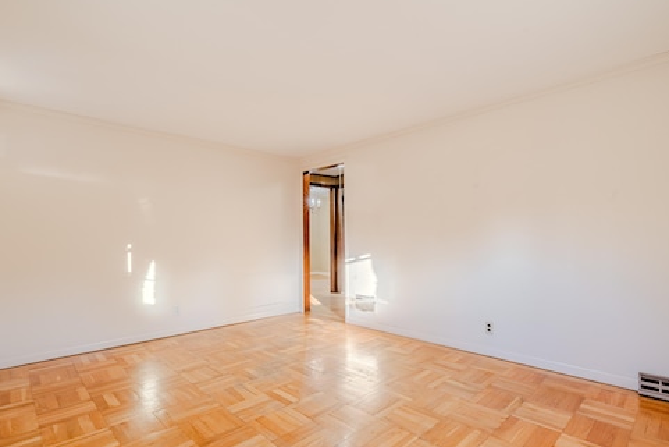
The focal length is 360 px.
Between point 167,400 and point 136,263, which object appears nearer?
point 167,400

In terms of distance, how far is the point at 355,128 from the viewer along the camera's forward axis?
407cm

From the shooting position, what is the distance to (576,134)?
2841 millimetres

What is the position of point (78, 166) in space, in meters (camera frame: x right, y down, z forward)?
(-2.50, -0.55, 3.65)

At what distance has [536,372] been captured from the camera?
2929 millimetres

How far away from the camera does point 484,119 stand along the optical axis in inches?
135

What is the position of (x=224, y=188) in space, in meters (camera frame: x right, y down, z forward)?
(-1.39, -0.44, 4.68)

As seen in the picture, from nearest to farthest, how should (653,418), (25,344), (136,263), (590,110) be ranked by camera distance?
(653,418), (590,110), (25,344), (136,263)

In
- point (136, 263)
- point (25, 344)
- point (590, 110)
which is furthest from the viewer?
point (136, 263)

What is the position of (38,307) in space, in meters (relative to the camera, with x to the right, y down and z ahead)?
(-2.72, 0.77, 3.40)

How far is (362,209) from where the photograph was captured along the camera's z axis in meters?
4.60

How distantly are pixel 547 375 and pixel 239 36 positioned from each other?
3.36 meters

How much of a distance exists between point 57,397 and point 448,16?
3612 mm

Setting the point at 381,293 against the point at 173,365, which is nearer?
the point at 173,365

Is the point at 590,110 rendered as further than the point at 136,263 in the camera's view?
No

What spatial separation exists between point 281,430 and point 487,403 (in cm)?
140

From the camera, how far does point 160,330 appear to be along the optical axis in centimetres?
410

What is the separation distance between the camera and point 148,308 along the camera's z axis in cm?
402

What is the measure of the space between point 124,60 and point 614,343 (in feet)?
13.3

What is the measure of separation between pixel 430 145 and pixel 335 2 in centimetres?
224

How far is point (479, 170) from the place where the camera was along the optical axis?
3451 mm

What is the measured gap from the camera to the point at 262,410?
2.37 meters

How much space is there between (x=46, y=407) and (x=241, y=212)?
9.28 feet
